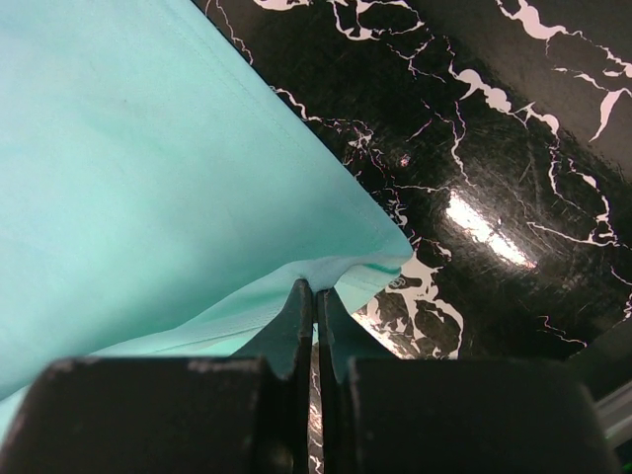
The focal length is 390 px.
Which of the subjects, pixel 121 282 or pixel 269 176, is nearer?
pixel 269 176

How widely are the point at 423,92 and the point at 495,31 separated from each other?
0.131ft

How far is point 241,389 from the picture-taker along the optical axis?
33 mm

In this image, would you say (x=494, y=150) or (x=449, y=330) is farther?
(x=449, y=330)

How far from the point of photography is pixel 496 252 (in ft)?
0.644

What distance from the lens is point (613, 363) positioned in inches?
7.69

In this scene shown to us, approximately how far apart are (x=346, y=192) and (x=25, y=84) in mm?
212

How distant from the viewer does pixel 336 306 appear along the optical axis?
116 millimetres

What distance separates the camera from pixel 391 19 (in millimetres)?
184

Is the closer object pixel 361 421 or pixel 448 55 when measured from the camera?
pixel 361 421

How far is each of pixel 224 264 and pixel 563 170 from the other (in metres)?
0.187

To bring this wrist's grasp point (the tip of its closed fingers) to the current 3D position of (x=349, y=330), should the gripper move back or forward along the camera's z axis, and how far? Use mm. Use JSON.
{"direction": "back", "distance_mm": 53}

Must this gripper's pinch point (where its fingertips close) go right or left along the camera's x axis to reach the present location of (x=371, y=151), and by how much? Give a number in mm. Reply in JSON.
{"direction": "right", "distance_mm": 28}

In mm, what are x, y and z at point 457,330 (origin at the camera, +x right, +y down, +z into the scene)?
(75, 49, 211)

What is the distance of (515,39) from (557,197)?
0.247 ft

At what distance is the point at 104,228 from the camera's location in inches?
9.90

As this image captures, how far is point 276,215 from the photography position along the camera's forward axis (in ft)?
0.719

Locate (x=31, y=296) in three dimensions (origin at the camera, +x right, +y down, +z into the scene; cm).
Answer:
(-20.9, 4.0, 27.7)

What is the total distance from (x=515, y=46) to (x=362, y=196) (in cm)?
9.8

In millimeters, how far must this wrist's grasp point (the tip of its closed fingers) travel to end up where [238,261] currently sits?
95

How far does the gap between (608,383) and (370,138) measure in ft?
0.581

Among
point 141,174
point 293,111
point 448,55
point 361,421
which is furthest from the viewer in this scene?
point 141,174

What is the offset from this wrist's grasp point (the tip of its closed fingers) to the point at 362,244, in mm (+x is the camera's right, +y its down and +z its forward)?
(25, -18, 60)

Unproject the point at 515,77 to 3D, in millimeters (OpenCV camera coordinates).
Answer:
(90, -75, 176)

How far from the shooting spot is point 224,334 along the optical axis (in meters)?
0.235

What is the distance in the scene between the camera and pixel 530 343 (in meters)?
0.202

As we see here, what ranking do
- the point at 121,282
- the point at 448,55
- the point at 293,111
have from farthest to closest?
the point at 121,282
the point at 293,111
the point at 448,55
